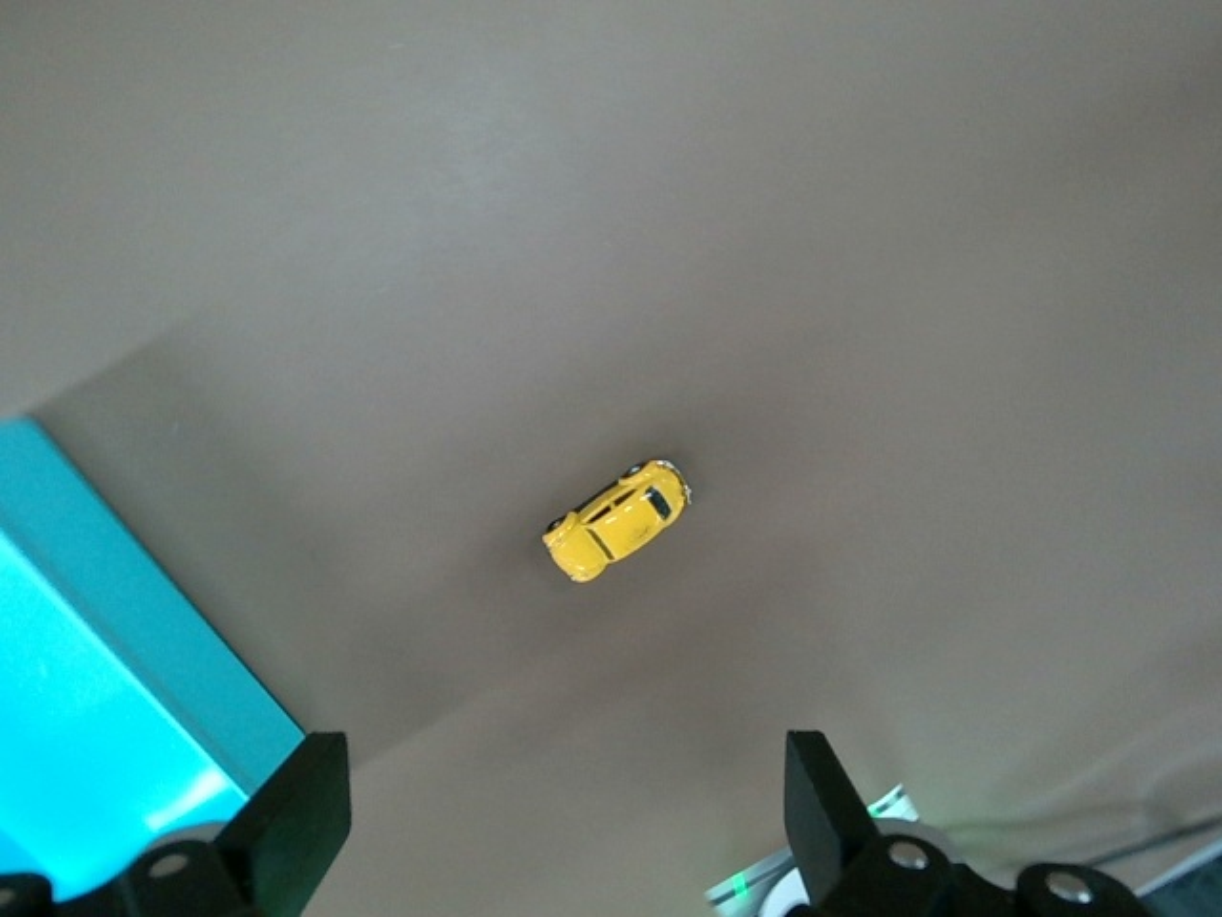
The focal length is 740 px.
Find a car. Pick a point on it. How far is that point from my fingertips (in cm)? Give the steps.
Where the fingertips would meet: at (570, 746), depth ≈ 16.4 cm
Car: at (615, 520), depth ≈ 50.1 cm
Forward = object depth - fingertip depth = 50.1 - 16.4 = 33.7 cm
Right of the fingertips ≈ 1.0 cm
Down from the fingertips ≈ -2.6 cm
Total distance = √(forward² + right² + down²) = √(33.7² + 1.0² + (-2.6)²) = 33.8 cm
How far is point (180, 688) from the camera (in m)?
0.46
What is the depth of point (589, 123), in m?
0.47
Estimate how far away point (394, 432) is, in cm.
50.7
